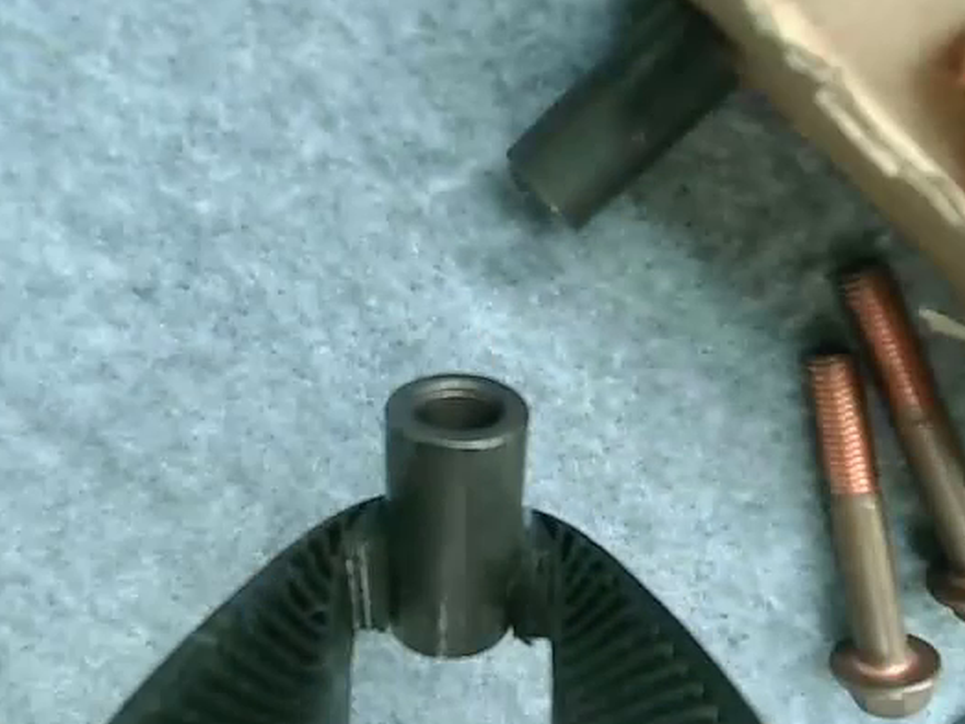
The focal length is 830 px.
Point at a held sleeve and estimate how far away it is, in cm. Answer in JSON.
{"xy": [455, 500], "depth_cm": 10.5}
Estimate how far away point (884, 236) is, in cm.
14.4
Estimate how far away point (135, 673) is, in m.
0.180
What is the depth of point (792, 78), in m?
0.100
